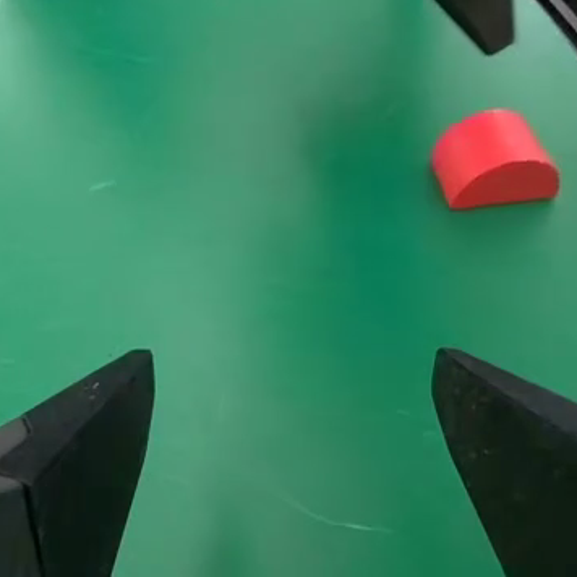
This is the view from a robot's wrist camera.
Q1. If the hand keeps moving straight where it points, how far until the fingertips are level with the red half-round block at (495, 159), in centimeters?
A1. 8.7 cm in the pointing direction.

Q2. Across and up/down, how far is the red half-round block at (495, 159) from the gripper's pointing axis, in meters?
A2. The gripper should go 0.075 m to the right and 0.037 m up.

